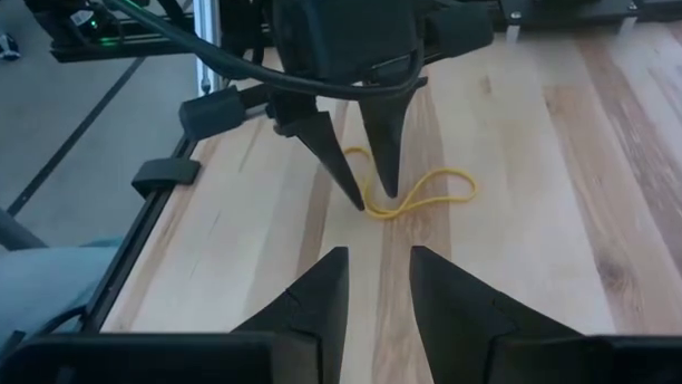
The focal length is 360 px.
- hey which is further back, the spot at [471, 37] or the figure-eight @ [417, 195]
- the figure-eight @ [417, 195]
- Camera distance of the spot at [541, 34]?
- 38.1 cm
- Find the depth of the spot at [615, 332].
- 19.5 cm
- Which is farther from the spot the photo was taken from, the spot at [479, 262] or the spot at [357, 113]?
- the spot at [357, 113]
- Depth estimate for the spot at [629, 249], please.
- 22.3 cm
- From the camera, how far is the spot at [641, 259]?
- 21.7 cm
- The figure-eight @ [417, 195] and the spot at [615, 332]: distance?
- 14.4 cm
